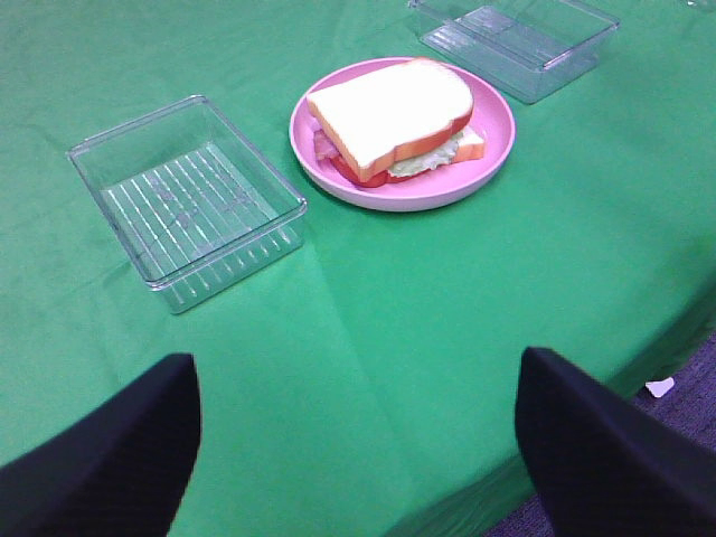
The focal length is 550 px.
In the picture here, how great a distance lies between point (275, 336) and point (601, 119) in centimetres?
39.4

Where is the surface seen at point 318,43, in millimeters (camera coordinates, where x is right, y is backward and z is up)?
(-46, -675, 245)

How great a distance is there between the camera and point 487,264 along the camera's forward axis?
0.449 metres

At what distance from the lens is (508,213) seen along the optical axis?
484 millimetres

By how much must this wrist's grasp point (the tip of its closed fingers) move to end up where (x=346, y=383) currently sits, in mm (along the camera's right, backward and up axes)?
(-7, -266, -66)

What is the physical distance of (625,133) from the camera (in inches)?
21.55

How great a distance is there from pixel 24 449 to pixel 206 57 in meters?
0.467

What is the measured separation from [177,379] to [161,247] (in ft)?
1.281

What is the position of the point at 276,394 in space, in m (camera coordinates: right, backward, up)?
(-0.055, -0.383, -0.104)

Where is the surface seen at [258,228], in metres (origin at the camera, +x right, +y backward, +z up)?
(-0.073, -0.417, 0.012)

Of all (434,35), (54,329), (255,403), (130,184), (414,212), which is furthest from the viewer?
(434,35)

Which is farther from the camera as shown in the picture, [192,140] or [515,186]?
[192,140]

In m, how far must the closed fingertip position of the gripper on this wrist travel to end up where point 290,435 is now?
0.264

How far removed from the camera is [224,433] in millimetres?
367

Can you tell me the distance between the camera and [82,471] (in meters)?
0.074

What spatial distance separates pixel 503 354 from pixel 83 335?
12.30 inches

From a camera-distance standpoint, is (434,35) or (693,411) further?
(693,411)

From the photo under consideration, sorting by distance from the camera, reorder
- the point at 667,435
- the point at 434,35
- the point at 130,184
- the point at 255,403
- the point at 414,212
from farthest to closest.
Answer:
the point at 434,35
the point at 130,184
the point at 414,212
the point at 255,403
the point at 667,435

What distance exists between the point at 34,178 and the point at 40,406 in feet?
0.821

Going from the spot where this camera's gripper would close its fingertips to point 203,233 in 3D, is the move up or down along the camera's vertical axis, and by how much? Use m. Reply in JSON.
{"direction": "up", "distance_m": 0.041}

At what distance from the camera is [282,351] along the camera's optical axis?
404 millimetres

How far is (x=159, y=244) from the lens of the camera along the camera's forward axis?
473mm

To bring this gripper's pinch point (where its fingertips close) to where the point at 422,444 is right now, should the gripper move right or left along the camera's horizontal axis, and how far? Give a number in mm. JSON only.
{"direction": "right", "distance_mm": 43}

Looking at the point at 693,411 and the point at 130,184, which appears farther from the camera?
the point at 693,411

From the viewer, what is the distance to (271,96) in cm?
60.8

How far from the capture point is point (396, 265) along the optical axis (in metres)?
0.451

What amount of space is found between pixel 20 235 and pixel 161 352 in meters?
0.192
